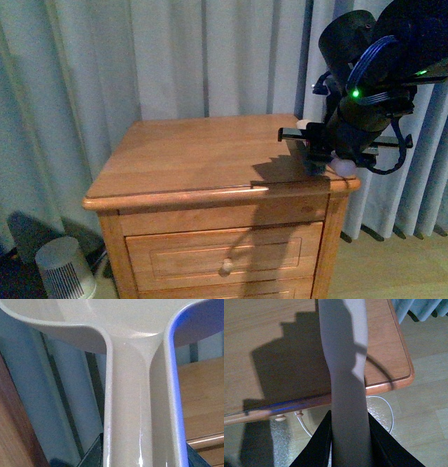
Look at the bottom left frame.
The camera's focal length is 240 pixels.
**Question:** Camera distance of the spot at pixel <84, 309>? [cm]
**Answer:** Roughly 20.0 centimeters

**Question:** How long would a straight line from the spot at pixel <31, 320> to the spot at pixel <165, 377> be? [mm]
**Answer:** Roughly 75 millimeters

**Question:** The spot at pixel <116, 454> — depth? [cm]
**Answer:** Roughly 8.1 centimeters

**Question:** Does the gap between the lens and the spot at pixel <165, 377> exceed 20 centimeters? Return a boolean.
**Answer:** False

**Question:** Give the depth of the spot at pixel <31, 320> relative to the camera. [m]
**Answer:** Roughly 0.122 meters

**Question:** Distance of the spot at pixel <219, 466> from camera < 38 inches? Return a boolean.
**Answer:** True

